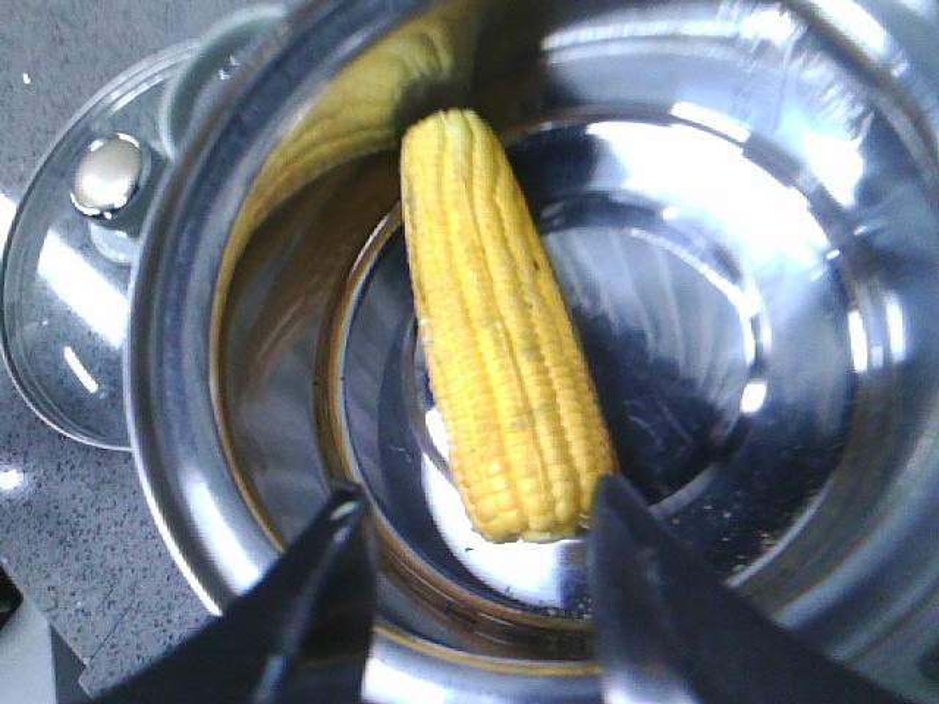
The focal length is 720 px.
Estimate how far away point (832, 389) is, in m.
0.230
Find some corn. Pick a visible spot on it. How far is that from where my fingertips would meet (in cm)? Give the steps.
Where the fingertips would meet: at (479, 531), depth ≈ 11.7 cm
Corn: at (514, 389), depth ≈ 20.8 cm
Ahead = object depth - fingertip depth = 20.8 - 11.7 = 9.1 cm
Right of the fingertips ≈ 1.1 cm
Down from the fingertips ≈ -1.7 cm
Distance = √(ahead² + right² + down²) = √(9.1² + 1.1² + (-1.7)²) = 9.3 cm
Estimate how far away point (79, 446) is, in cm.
37.0
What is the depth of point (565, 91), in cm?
27.1
